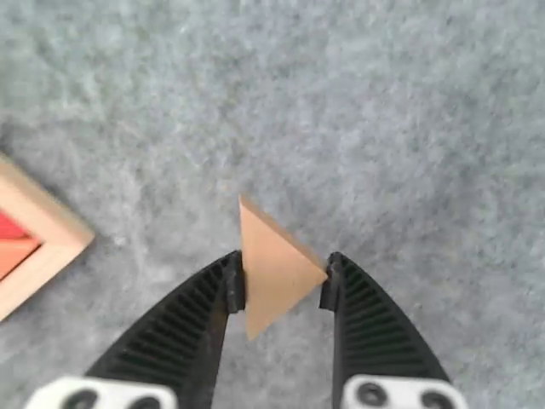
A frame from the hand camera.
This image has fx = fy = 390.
Between the tan triangle @ (267, 256) and pixel (484, 305), the one that comes first in depth is the tan triangle @ (267, 256).
The real-world distance between the tan triangle @ (267, 256) and pixel (501, 138) is approximately 0.10 m.
A straight line from pixel (108, 152) to pixel (484, 305) would be 0.16 m long.
In camera coordinates, pixel (346, 148) has a depth of 0.13 m.
The camera depth at pixel (76, 237) is 0.13 m.
